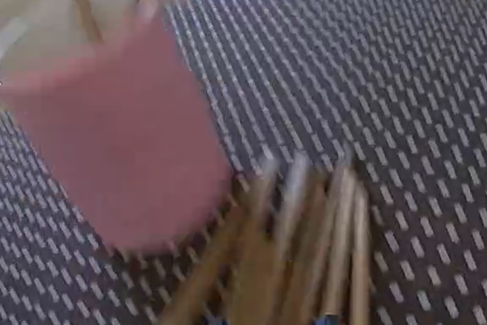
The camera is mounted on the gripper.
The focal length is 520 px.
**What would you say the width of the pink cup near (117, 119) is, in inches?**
3.1 in

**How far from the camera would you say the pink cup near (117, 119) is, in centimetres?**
20.0 cm

